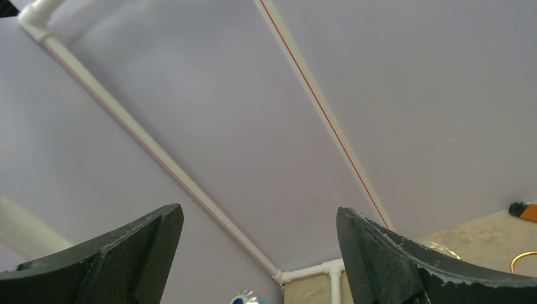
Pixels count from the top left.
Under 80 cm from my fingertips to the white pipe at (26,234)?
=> Yes
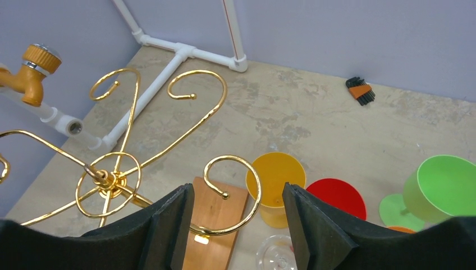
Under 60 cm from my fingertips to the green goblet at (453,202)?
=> Yes
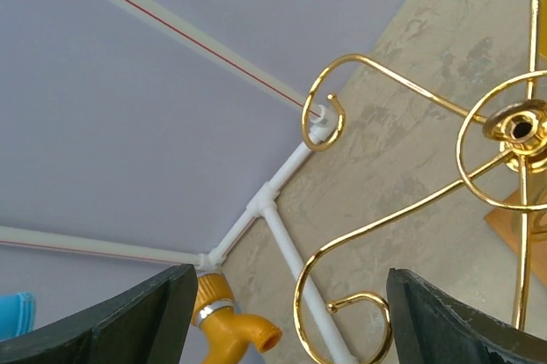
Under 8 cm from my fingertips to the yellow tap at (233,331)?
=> No
